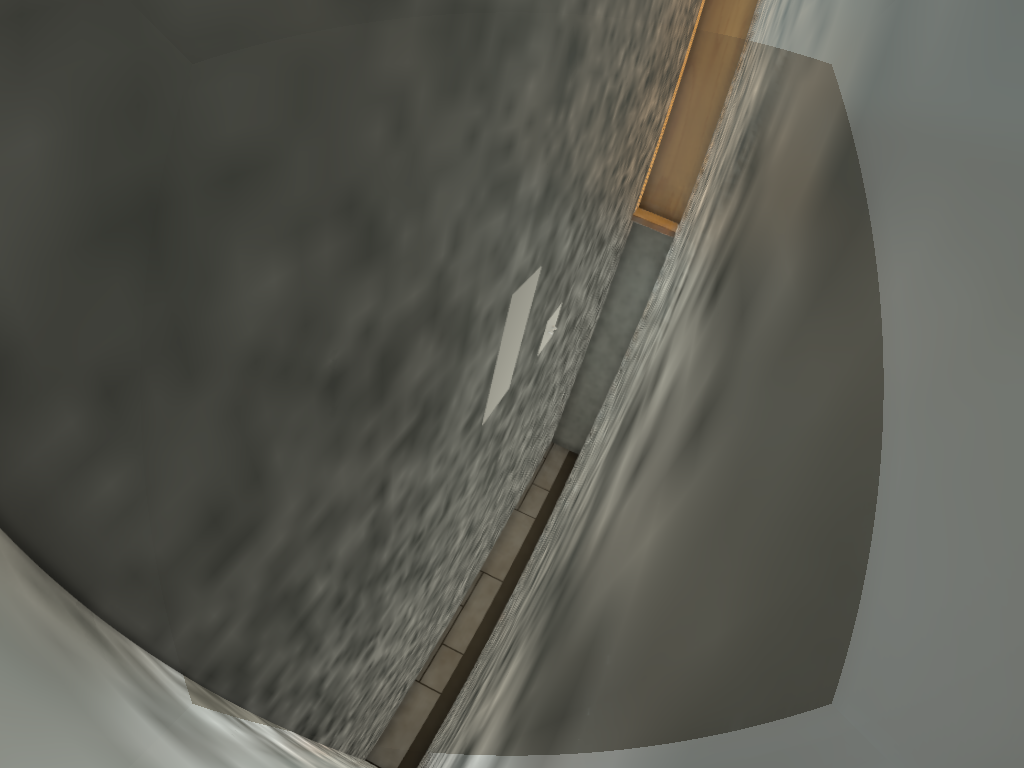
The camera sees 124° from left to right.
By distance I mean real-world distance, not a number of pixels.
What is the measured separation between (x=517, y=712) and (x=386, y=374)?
23.2 cm

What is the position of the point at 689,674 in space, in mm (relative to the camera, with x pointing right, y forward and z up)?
(16, 35, -26)

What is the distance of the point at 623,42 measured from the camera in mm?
459

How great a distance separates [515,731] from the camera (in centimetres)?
9.7

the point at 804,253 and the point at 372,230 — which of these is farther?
the point at 372,230

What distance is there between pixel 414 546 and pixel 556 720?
21.31 inches

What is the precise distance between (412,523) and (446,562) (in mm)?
399

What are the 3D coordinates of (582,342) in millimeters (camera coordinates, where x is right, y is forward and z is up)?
(236, 1566, 139)

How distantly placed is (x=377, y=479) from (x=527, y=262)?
0.283 meters

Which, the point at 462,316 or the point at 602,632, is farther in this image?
the point at 462,316

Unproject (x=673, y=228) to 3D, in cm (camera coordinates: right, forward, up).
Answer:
(51.4, 139.2, 49.5)

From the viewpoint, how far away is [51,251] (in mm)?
75

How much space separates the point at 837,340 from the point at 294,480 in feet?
0.861

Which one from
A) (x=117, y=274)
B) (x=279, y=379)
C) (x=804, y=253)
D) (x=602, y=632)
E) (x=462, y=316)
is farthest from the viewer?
(x=462, y=316)

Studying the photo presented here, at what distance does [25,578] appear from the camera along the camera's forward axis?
0.068 m

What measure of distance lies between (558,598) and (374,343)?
177 mm

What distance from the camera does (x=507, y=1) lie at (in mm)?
212

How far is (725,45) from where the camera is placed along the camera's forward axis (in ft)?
3.439

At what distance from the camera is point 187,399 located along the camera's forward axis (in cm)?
14.6

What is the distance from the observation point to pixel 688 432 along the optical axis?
0.287ft

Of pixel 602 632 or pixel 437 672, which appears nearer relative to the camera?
pixel 602 632

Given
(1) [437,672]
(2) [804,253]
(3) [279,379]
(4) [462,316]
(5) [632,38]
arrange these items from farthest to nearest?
(1) [437,672], (5) [632,38], (4) [462,316], (3) [279,379], (2) [804,253]

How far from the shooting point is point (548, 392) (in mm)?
1239
